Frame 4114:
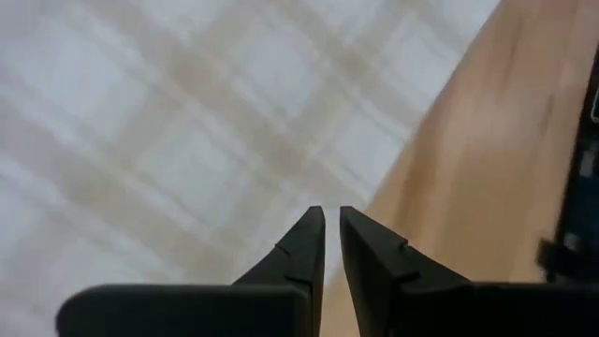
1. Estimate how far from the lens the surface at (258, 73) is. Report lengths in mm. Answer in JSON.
{"answer_mm": 182}
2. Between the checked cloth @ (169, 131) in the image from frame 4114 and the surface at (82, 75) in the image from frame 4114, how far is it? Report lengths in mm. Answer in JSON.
{"answer_mm": 49}
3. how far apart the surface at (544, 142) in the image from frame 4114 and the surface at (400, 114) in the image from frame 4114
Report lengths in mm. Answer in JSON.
{"answer_mm": 169}
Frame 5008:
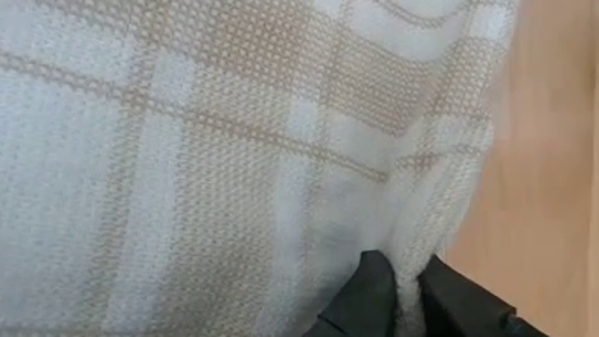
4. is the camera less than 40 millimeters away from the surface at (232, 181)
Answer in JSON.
{"answer": false}
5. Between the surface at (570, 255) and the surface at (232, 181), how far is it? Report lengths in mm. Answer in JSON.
{"answer_mm": 131}
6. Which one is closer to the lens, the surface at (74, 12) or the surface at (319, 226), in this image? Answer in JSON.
{"answer": "surface at (74, 12)"}
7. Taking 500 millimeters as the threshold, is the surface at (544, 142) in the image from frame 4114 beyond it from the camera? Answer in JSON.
{"answer": false}
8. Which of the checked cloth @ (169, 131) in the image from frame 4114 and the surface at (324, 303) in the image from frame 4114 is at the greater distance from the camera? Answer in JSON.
{"answer": "surface at (324, 303) in the image from frame 4114"}
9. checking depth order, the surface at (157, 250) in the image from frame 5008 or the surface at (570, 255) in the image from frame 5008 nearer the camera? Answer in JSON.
{"answer": "surface at (157, 250) in the image from frame 5008"}
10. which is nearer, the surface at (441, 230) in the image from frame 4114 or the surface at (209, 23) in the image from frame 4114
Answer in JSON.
{"answer": "surface at (209, 23) in the image from frame 4114"}
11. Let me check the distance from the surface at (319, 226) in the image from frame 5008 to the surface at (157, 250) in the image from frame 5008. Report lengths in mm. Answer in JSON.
{"answer_mm": 36}
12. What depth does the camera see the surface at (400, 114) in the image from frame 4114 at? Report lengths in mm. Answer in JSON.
{"answer_mm": 222}
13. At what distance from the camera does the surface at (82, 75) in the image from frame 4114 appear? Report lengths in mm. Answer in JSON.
{"answer_mm": 151}
